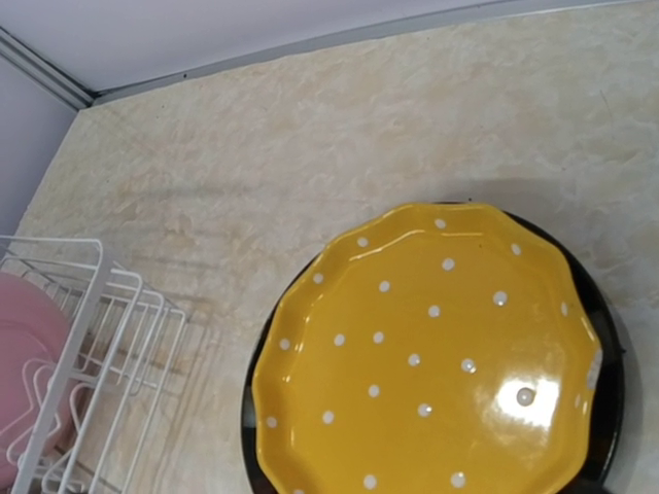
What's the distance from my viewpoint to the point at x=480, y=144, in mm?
348mm

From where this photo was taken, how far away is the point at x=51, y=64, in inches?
31.7in

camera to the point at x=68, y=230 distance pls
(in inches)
25.4in

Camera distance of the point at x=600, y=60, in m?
0.322m

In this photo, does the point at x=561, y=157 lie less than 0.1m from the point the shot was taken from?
nope

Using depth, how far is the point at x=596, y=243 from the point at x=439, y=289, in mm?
93mm

